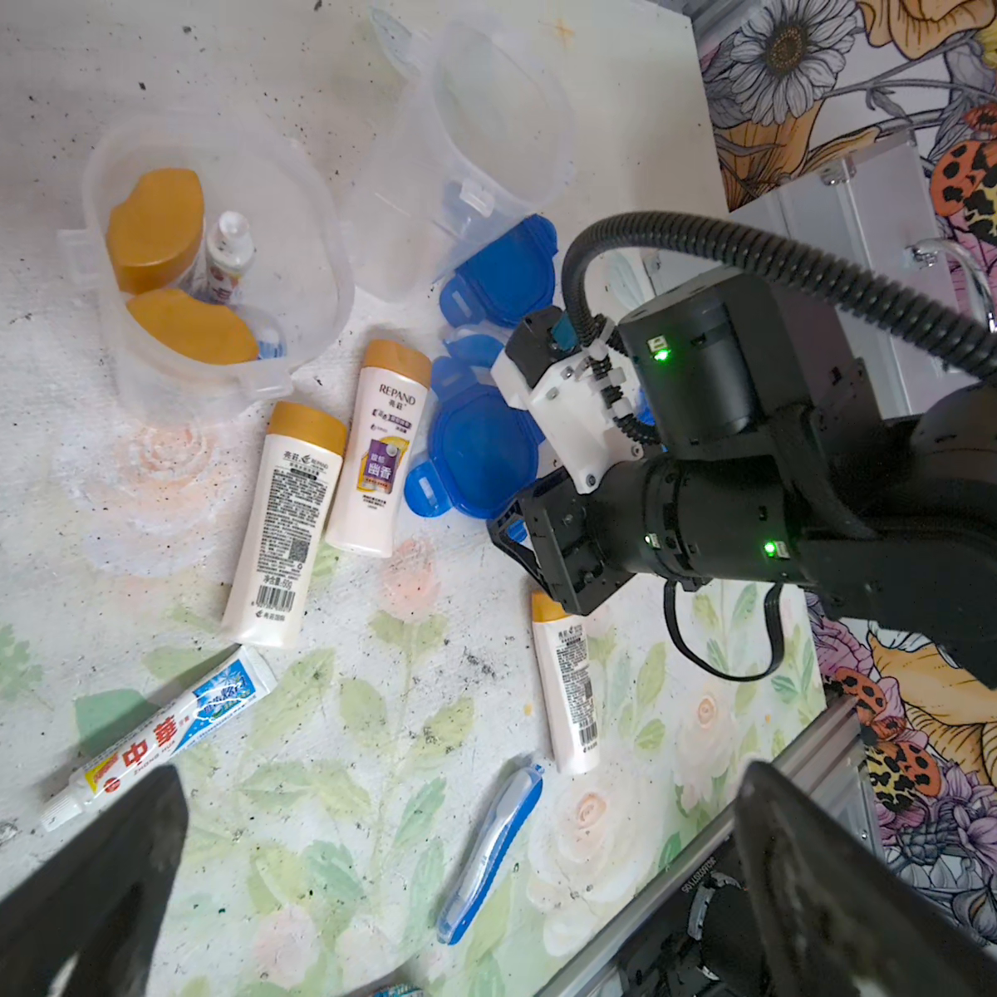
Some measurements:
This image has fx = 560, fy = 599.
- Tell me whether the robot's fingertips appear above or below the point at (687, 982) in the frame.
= Above.
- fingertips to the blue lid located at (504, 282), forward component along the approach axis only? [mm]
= 362
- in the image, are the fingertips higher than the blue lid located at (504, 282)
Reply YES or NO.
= NO.
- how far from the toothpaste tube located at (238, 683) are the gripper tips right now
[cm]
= 22.6
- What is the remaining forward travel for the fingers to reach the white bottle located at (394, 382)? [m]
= 0.260
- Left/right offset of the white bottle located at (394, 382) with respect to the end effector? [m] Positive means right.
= -0.044
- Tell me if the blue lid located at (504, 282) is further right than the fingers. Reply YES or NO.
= YES.
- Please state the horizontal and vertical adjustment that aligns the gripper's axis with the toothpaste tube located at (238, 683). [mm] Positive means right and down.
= -116, 125
